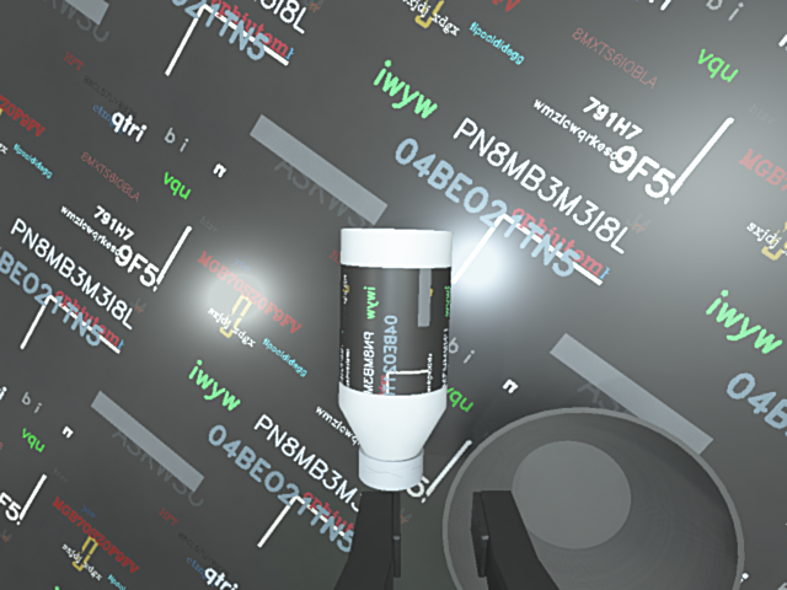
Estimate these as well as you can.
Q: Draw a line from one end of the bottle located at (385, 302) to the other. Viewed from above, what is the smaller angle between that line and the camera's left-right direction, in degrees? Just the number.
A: 89
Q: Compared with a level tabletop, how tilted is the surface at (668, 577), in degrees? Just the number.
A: 54
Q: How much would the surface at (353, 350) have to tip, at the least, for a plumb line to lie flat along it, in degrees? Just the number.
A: 57
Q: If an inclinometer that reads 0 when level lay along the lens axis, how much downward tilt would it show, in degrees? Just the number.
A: 77
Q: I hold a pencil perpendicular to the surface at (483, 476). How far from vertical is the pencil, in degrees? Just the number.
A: 54
